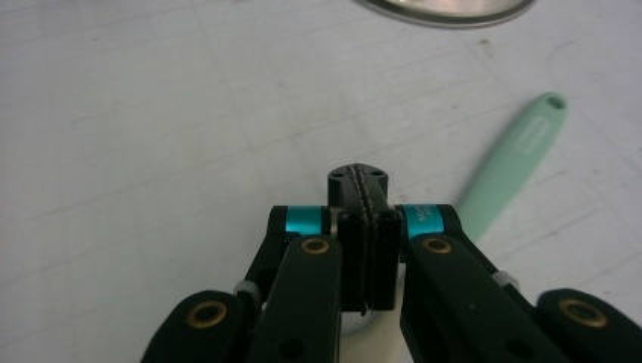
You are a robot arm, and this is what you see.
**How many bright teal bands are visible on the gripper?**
There are two bright teal bands visible on the gripper.

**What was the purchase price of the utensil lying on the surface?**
The photo cannot show its price.

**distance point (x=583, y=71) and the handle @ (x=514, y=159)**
Roughly 8 centimeters.

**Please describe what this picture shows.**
The picture shows a black robotic gripper with its jaws together above a pale, marked surface, with a mint-green handle to the right and part of a round metallic object at the top edge.

